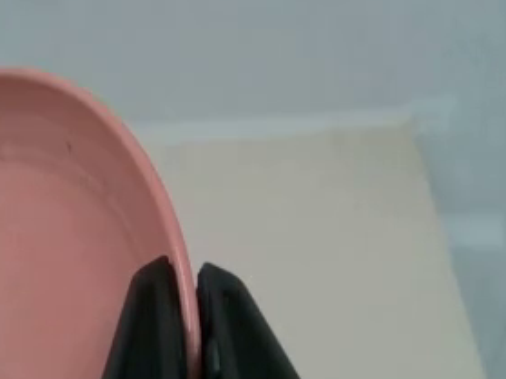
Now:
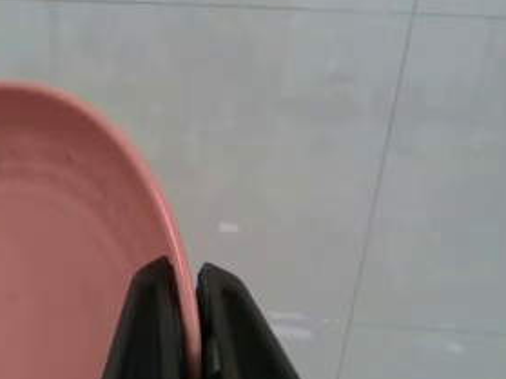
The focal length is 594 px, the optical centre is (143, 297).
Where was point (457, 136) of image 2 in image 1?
out of view
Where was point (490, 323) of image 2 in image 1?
out of view
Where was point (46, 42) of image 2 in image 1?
out of view
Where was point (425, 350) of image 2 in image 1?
out of view
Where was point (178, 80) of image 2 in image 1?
out of view
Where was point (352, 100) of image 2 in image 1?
out of view
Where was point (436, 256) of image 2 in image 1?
out of view
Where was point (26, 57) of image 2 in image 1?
out of view
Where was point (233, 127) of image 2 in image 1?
out of view
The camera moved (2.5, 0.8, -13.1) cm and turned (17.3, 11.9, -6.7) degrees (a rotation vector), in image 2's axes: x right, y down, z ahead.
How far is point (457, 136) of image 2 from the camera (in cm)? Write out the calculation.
In image 1: out of view, so can't triangulate
Estimated depth: about 63.5 cm
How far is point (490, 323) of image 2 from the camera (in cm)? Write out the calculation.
In image 1: out of view, so can't triangulate
Estimated depth: about 74.2 cm
